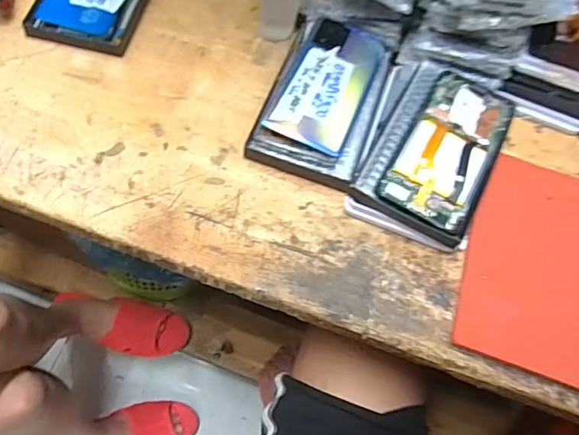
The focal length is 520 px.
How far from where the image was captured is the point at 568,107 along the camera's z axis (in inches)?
20.93

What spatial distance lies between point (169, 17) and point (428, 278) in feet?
1.178

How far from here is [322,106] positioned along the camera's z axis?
0.470 meters

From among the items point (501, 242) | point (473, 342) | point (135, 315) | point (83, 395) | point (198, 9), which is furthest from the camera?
point (83, 395)

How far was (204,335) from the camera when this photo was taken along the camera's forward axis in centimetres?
92.9

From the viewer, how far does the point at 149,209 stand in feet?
1.374

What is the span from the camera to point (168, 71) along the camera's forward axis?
497 millimetres

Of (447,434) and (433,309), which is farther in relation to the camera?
(447,434)

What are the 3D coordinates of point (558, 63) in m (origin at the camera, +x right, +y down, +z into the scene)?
(0.235, -0.134, 0.506)

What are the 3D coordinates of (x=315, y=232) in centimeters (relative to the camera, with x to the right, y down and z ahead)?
(2.0, 1.4, 43.7)

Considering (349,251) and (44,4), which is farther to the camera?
(44,4)

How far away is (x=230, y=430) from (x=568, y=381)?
2.313ft

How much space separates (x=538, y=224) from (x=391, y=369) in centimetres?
18.3

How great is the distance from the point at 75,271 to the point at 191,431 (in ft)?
1.256

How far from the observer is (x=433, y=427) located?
0.917 metres

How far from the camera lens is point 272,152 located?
0.457 m

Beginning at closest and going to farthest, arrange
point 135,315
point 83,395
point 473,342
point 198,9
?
point 473,342, point 198,9, point 135,315, point 83,395

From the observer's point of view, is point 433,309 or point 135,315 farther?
point 135,315

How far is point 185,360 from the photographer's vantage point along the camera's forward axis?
3.313 ft

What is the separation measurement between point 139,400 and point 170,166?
2.297ft

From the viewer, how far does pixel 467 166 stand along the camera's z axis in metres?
0.456

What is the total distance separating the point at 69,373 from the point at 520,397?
2.885ft

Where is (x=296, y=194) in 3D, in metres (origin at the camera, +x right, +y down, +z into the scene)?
(0.004, -0.018, 0.454)
